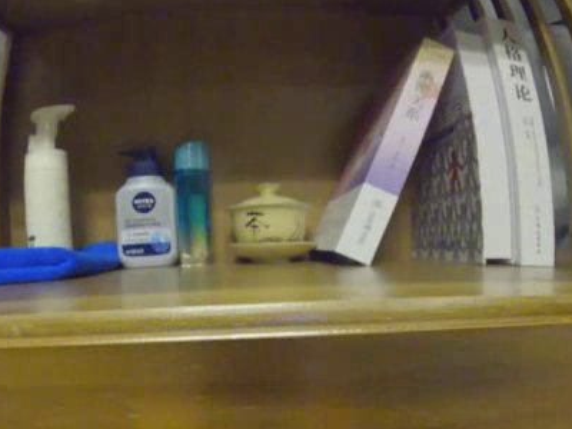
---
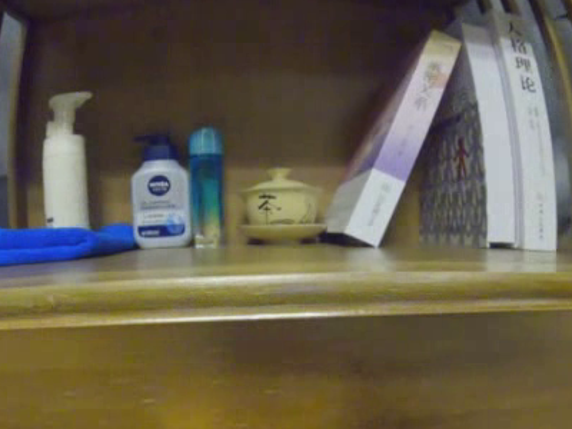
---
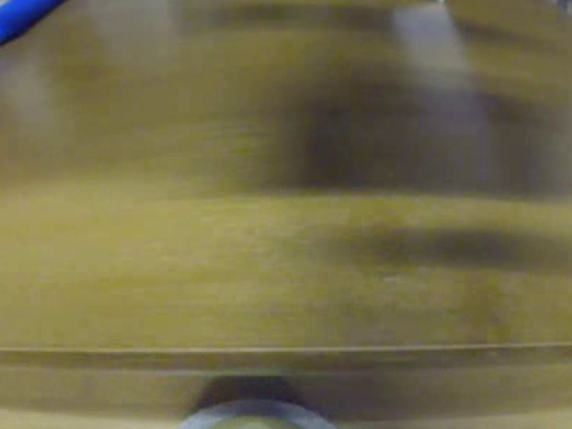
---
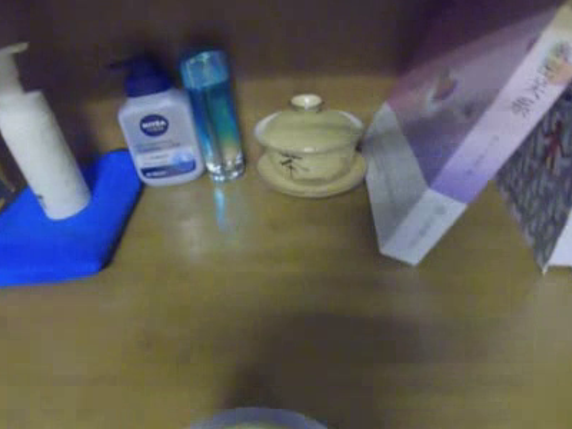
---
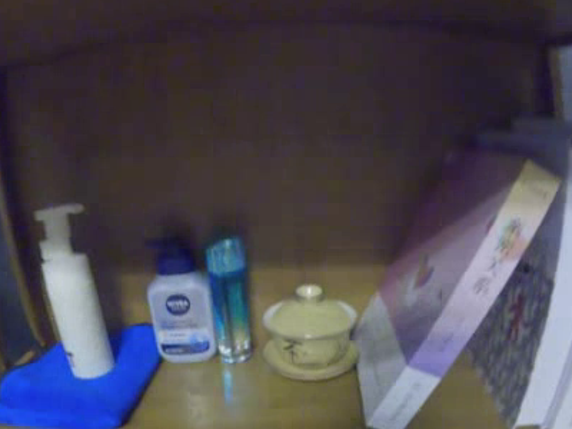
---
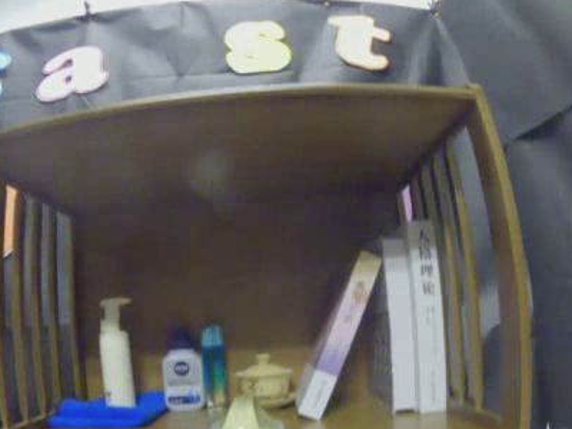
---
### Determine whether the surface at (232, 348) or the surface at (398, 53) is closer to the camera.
The surface at (232, 348)

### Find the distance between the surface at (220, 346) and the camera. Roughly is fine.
660 millimeters

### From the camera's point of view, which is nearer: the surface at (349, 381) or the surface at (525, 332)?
The surface at (525, 332)

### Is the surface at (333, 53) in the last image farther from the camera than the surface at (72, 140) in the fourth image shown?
Yes

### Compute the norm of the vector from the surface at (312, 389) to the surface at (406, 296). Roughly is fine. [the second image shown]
48 millimeters

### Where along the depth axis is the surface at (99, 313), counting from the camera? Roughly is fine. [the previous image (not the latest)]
404 millimeters

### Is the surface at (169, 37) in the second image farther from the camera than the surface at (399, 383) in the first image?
Yes

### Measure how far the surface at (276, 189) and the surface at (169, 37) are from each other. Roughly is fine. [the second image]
280 millimeters

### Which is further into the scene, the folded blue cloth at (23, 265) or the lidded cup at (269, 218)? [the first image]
The lidded cup

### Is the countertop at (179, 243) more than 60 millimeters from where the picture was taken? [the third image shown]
Yes

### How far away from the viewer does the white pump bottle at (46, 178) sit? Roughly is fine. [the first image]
417 millimeters

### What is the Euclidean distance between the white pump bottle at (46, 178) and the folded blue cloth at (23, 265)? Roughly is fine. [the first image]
118 millimeters

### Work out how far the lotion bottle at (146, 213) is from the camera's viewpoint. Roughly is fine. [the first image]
460 millimeters

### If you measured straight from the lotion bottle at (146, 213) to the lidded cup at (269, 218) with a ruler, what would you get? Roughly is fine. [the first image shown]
128 millimeters

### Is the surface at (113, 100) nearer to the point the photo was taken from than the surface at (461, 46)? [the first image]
No

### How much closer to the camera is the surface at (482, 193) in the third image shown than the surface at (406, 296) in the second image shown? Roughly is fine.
36 millimeters

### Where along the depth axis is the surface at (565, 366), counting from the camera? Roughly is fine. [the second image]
146 millimeters

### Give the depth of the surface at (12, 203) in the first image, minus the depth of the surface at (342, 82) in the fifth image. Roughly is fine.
73 millimeters

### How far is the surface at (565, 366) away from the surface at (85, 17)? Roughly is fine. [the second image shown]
642 millimeters

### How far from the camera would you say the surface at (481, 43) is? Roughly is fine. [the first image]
375 millimeters

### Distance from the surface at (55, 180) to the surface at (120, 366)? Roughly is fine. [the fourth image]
196 millimeters

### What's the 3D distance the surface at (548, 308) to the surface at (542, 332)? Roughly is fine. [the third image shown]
8 millimeters

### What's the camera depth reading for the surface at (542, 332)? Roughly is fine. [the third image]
86 millimeters

